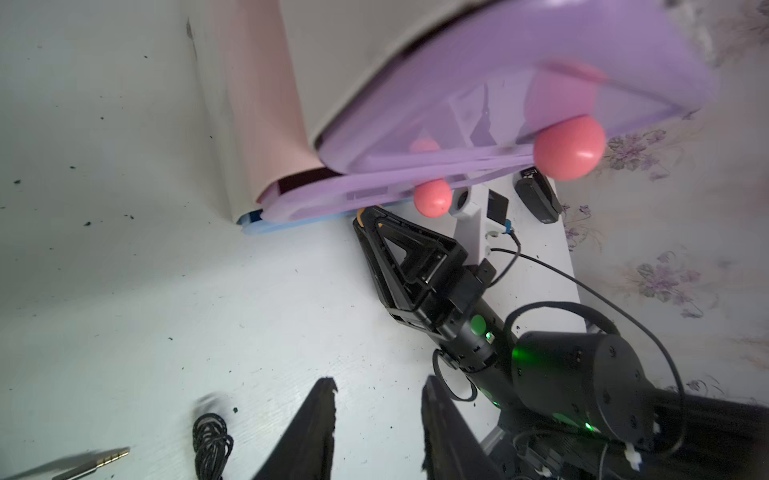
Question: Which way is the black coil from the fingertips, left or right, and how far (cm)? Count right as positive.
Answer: -11

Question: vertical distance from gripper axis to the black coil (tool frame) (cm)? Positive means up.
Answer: -10

